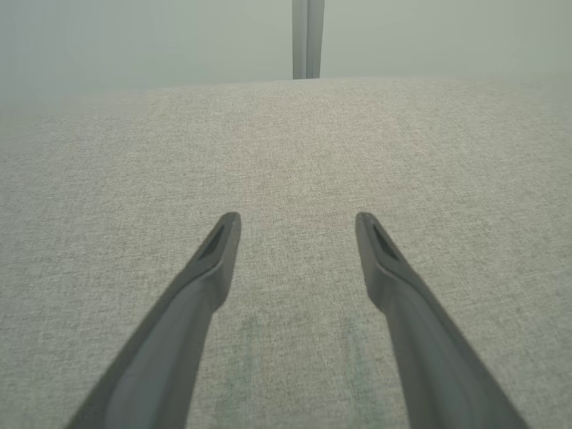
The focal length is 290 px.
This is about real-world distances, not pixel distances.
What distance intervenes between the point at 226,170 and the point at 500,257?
189 millimetres

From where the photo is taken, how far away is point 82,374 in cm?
13.0

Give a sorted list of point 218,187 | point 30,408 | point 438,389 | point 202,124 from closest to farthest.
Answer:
1. point 438,389
2. point 30,408
3. point 218,187
4. point 202,124

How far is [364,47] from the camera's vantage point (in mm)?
673

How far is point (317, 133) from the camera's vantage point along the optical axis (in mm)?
257

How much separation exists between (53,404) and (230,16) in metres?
0.67

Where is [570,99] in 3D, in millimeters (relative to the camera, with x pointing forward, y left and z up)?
(319, -339, 137)

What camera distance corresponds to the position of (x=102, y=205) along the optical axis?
19.8 centimetres

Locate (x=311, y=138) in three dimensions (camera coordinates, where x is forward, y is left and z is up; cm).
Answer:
(25.0, -2.3, 6.7)

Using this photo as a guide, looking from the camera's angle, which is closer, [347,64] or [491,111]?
[491,111]

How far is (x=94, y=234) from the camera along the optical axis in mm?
181

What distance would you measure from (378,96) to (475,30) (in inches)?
23.77

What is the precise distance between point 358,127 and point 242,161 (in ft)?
0.37

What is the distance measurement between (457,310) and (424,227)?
0.05 metres

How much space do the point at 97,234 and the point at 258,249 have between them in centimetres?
10.3

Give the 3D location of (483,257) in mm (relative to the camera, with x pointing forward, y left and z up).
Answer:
(165, -115, -25)

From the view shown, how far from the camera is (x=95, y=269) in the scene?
16.4 cm

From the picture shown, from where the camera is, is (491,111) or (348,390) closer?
(348,390)

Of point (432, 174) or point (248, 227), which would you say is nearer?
point (248, 227)

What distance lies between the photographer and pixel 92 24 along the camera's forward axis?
54.4 centimetres

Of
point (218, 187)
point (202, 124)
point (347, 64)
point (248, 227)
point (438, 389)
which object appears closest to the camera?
point (438, 389)

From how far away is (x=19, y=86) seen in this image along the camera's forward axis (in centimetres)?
59.2

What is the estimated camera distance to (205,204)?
197 mm
